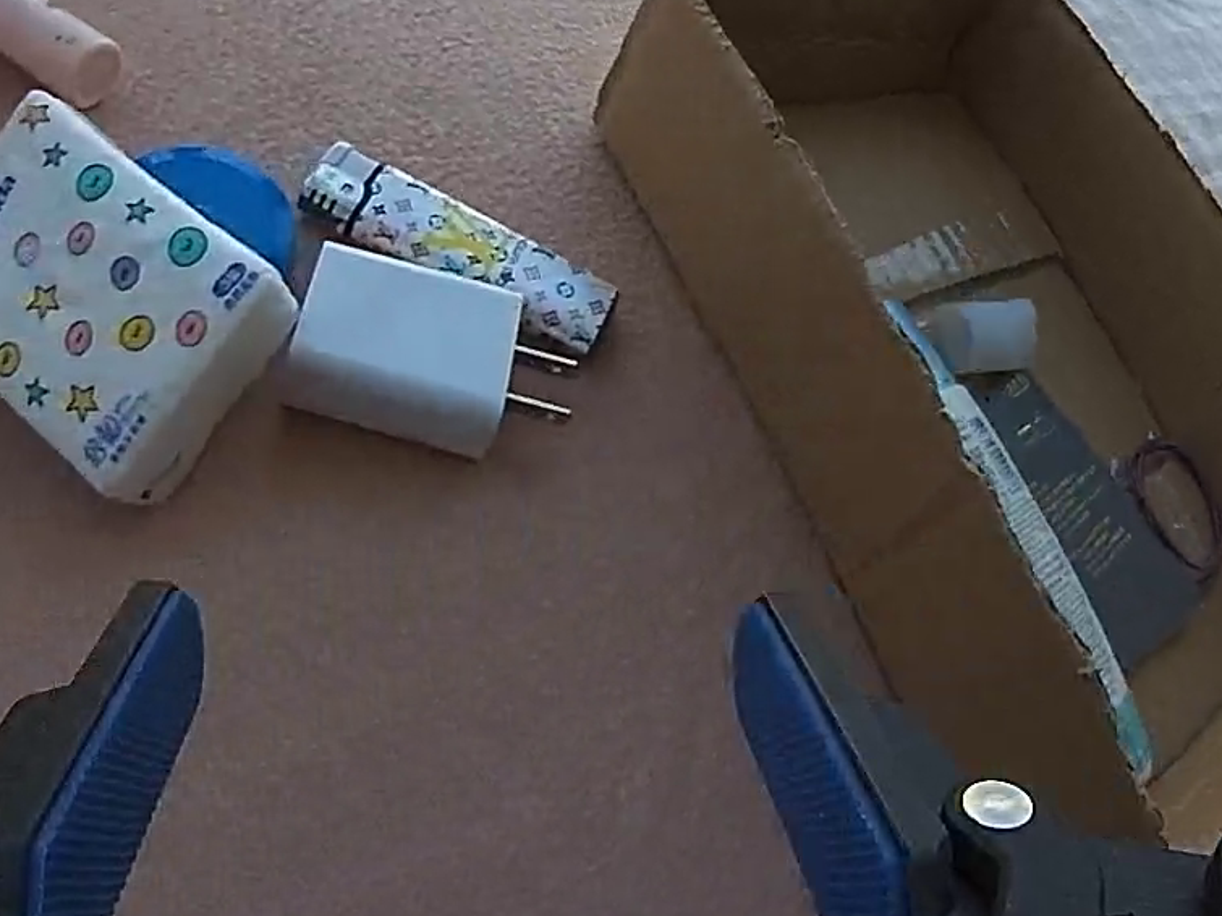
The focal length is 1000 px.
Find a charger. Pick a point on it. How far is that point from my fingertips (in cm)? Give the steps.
Where the fingertips would meet: pixel (466, 594), depth: about 13.1 cm
Charger: pixel (395, 345), depth: about 20.5 cm
Ahead = object depth - fingertip depth = 20.5 - 13.1 = 7.4 cm
Right of the fingertips: about -1.5 cm
Down from the fingertips: about -3.3 cm
Straight-line distance = sqrt(ahead^2 + right^2 + down^2) = sqrt(7.4^2 + (-1.5)^2 + (-3.3)^2) = 8.2 cm
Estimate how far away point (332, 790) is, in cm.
17.6
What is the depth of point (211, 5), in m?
0.277
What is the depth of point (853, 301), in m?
0.197
